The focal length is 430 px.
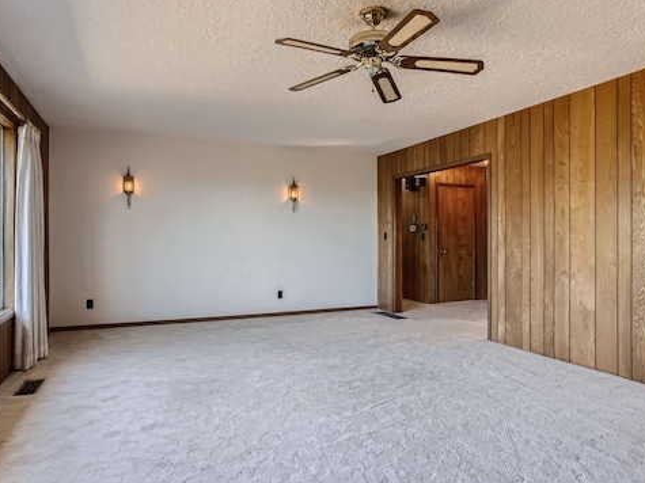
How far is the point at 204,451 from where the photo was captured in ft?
7.60

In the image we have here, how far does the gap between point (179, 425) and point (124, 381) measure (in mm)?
1059

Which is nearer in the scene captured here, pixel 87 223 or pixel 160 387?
pixel 160 387

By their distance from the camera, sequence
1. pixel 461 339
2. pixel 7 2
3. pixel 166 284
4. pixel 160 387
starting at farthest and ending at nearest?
pixel 166 284
pixel 461 339
pixel 160 387
pixel 7 2

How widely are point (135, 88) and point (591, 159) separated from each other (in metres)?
4.15

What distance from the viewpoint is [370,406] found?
2944 mm

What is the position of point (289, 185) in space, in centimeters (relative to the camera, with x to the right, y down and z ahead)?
(-50, -86, 655)

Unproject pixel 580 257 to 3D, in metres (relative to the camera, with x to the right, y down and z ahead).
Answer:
(2.39, 0.15, 4.03)

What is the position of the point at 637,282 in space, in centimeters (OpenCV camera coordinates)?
(258, 34, 357)

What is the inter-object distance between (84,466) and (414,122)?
4.48 metres

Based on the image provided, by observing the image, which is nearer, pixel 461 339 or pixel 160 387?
pixel 160 387

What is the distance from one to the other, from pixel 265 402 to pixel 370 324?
2924 mm

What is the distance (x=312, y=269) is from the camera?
6.71 m

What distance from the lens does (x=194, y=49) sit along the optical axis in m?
3.02

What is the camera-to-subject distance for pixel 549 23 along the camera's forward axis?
2697 mm

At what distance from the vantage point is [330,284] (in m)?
6.84

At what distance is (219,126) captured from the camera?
205 inches

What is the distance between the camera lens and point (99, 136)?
553cm

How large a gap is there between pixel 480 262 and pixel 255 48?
6.61 m

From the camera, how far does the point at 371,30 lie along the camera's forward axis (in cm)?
247

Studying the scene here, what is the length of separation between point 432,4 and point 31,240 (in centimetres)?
384

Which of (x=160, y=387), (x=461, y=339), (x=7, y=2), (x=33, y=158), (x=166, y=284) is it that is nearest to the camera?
(x=7, y=2)

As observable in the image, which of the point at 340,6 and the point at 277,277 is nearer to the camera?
the point at 340,6
